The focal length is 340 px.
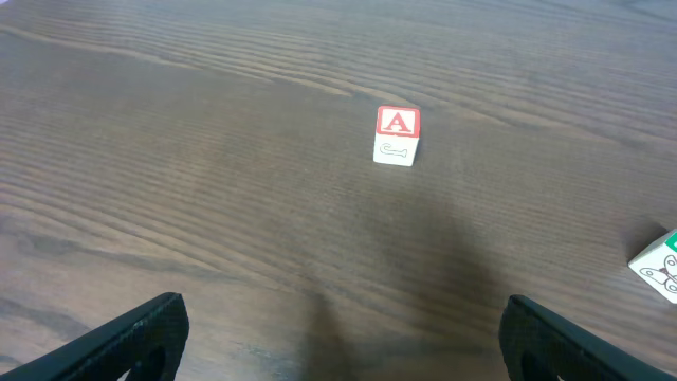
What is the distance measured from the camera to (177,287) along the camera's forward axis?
0.208 meters

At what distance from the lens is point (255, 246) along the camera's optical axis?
22.3 cm

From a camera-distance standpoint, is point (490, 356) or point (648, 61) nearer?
point (490, 356)

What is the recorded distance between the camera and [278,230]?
230 mm

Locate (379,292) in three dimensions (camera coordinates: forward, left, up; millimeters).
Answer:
(204, -23, -60)

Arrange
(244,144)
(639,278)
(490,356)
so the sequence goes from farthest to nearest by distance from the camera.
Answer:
(244,144) > (639,278) > (490,356)

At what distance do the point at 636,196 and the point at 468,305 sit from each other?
156 mm

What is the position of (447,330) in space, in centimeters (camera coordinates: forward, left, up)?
(19.1, -6.0, -7.8)

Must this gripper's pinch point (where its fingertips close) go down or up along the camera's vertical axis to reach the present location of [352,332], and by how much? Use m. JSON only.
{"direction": "down", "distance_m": 0.045}

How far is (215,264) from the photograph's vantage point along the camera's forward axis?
0.216 m

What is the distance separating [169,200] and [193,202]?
0.057ft

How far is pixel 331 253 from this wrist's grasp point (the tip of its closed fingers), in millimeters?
124

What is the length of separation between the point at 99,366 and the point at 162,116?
0.273 m

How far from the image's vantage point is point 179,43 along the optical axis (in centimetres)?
36.0

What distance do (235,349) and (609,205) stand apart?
0.861 ft

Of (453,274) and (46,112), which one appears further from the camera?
(46,112)

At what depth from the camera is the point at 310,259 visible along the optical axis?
8.55 inches

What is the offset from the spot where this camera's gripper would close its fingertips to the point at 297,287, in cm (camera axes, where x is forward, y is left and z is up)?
(11.2, 2.5, -2.4)

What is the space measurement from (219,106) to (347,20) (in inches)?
7.15

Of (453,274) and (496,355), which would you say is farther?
(453,274)

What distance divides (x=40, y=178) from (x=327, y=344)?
0.249 metres

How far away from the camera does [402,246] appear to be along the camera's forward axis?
0.728 feet

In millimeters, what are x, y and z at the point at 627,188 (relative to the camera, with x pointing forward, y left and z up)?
(245, -207, 2)

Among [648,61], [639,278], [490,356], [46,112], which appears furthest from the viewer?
[648,61]

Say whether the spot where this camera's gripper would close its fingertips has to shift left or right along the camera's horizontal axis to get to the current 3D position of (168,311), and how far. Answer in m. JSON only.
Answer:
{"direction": "left", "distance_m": 0.043}

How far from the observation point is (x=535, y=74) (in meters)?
0.323

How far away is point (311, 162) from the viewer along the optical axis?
26.3 centimetres
